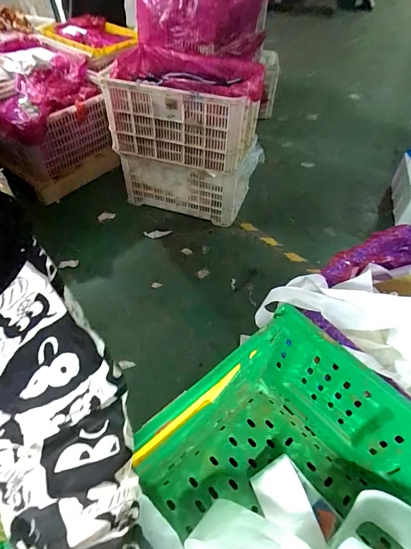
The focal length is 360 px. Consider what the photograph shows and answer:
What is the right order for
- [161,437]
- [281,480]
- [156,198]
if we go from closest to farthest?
[161,437]
[281,480]
[156,198]

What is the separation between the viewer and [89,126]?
1.802 metres

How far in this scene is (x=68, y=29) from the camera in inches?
87.99

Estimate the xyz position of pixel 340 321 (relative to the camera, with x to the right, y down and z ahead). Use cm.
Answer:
(27.3, 9.5, 71.9)

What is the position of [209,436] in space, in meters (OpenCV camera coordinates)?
(0.006, 0.252, 0.555)

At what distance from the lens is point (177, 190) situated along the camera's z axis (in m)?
1.734

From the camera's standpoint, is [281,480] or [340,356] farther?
[281,480]

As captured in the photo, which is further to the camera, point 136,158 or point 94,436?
point 136,158

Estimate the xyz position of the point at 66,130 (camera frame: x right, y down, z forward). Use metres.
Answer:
(-0.685, -0.709, 1.762)

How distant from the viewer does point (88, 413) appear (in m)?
0.258

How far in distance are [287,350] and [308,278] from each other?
0.966 feet

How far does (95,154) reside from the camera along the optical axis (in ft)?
6.235

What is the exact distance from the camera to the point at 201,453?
541 mm

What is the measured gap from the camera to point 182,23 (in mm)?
1433

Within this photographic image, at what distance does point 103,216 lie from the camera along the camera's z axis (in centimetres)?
187.5

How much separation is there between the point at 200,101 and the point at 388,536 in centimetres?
138.4

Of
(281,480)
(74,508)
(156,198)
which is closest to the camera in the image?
(74,508)

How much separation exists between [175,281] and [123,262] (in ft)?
0.999

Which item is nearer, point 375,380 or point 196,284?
point 375,380

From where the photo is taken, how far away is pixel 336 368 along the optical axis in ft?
1.512

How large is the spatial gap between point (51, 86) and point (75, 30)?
830 millimetres

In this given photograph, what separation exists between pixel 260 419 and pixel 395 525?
0.215 m

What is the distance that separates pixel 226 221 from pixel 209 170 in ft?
0.995
